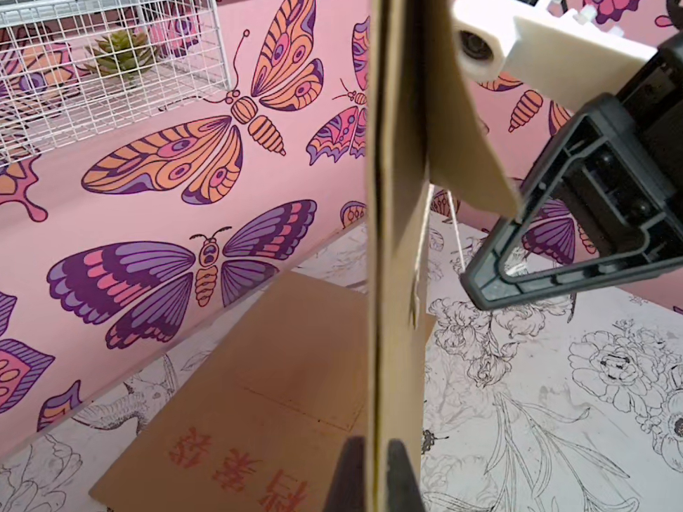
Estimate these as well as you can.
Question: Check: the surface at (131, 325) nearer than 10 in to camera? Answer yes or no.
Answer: No

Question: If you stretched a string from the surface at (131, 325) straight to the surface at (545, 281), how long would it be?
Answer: 21.6 in

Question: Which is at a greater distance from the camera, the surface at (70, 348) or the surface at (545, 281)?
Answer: The surface at (70, 348)

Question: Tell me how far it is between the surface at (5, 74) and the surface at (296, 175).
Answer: 14.6 in

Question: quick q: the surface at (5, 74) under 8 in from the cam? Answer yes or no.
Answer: No

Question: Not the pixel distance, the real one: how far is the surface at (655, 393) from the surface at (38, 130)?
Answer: 26.9 in

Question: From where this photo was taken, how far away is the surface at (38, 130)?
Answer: 18.3 in

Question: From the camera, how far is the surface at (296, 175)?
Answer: 28.3 in

